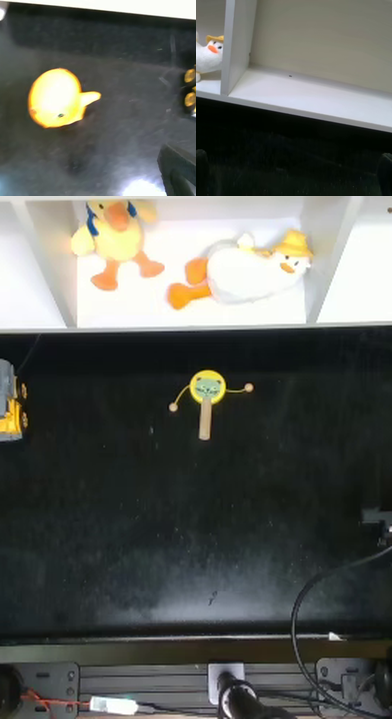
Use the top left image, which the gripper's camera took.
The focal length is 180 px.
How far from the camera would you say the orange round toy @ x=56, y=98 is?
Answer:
approx. 0.188 m
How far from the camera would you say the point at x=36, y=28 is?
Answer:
approx. 0.377 m
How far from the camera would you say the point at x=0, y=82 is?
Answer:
approx. 0.334 m
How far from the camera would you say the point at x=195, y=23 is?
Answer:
approx. 0.385 m
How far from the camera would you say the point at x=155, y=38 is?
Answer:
approx. 0.373 m
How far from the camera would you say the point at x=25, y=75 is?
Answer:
approx. 0.341 m
